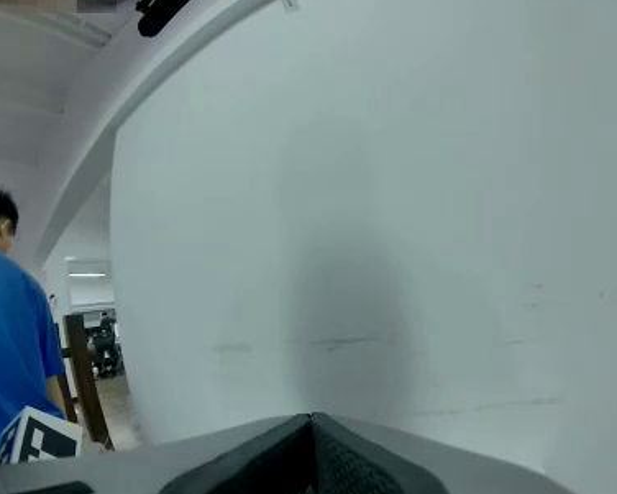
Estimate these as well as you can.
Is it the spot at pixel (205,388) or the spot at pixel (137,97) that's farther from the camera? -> The spot at pixel (137,97).
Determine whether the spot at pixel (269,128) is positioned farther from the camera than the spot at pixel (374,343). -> Yes.
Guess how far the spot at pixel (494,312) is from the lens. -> 33.9 cm.
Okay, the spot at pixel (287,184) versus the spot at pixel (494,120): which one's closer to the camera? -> The spot at pixel (494,120).
